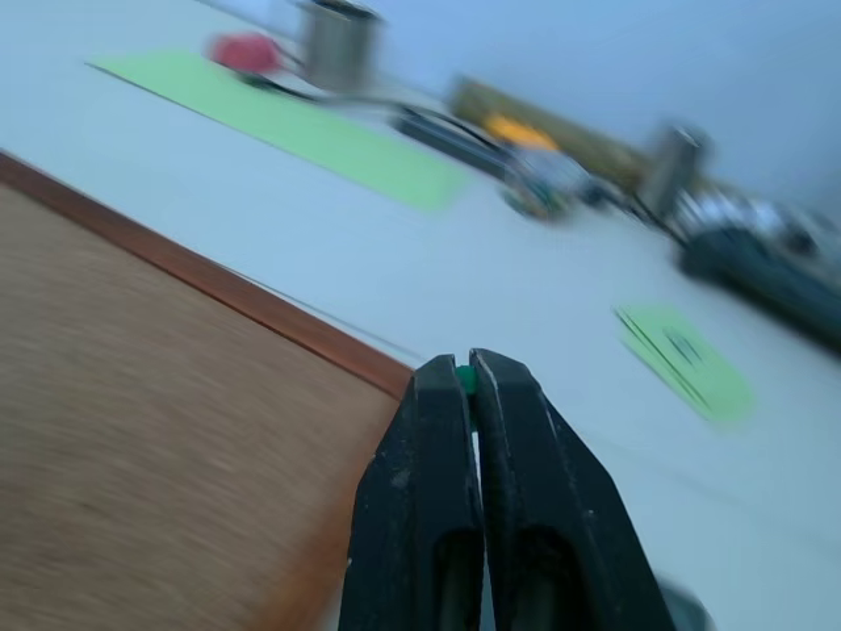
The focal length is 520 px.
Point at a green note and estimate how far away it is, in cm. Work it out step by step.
Location: (389, 164)
Opposite edges: (130, 56), (456, 192)
Span in pixels = sqrt((456 - 130)^2 + (192 - 56)^2) = 353 px
Real span ≈ 29.4 cm
Distance from the camera = focal length * real span / span in pixels = 520 * 29.4 / 353 = 43.3 cm
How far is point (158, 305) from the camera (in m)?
0.208
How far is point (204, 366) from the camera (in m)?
0.192
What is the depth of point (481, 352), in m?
0.093
